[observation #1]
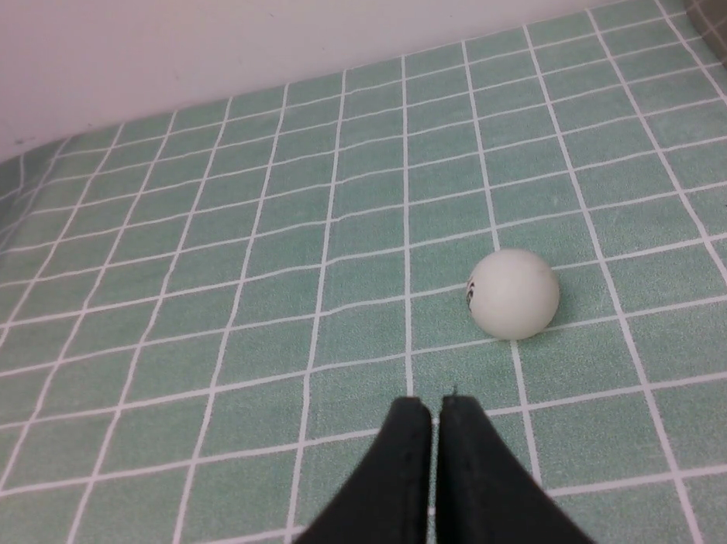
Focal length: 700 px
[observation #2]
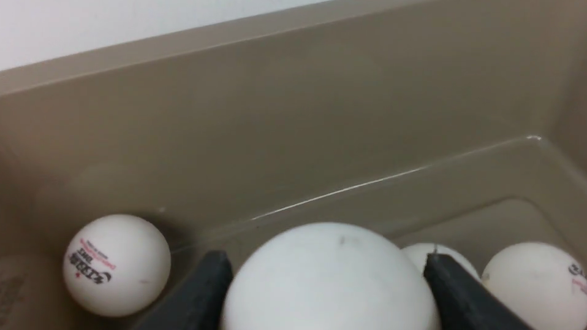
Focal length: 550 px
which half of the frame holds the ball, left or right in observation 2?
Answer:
Left
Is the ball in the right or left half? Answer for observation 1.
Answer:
Right
